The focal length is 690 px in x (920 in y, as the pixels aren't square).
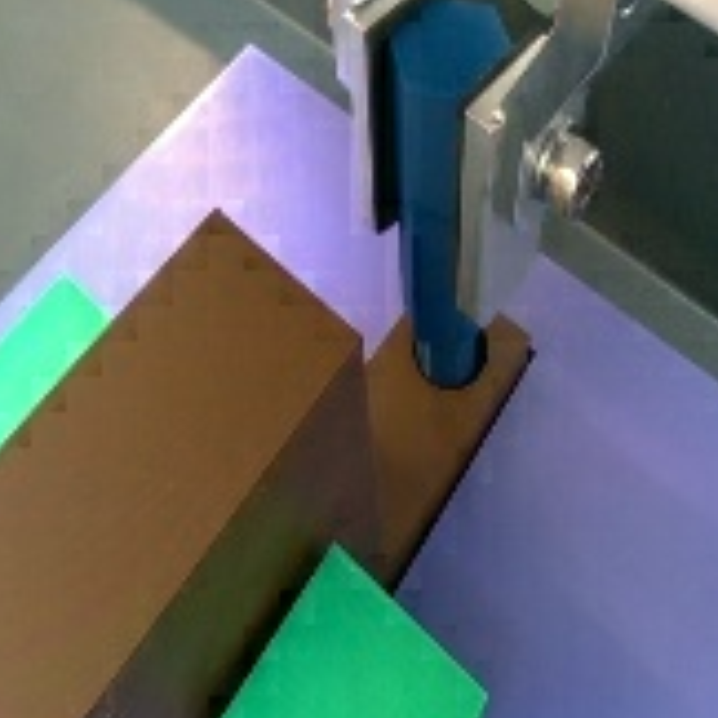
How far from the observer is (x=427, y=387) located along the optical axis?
0.574 ft

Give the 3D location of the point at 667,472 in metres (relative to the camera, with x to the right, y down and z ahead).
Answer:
(0.077, 0.021, 0.168)

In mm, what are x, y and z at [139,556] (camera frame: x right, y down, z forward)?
(-27, 18, 87)

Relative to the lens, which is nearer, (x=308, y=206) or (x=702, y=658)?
(x=702, y=658)

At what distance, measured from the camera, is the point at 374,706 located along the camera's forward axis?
10.0cm

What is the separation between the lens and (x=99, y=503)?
0.09 meters

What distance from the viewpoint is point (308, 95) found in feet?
0.77

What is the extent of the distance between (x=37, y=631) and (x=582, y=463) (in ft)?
0.42

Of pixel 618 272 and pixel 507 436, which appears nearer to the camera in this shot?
pixel 507 436

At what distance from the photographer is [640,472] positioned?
0.553 ft

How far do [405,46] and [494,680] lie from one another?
10.2cm

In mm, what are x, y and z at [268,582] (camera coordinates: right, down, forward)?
(-13, 25, 104)

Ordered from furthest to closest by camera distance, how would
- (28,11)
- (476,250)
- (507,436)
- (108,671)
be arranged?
(28,11) → (507,436) → (476,250) → (108,671)

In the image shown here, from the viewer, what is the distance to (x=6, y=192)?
299 mm

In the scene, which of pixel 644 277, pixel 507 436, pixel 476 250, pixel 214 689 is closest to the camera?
pixel 214 689

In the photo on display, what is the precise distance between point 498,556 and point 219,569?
0.295ft

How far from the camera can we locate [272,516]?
0.10m

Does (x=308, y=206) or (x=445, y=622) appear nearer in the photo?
(x=445, y=622)

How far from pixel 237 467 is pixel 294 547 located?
2.1cm

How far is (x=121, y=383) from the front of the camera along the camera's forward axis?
97 millimetres

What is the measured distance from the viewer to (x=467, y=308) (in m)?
0.14

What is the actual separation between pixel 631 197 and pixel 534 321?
9.2 cm

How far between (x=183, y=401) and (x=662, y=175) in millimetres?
205
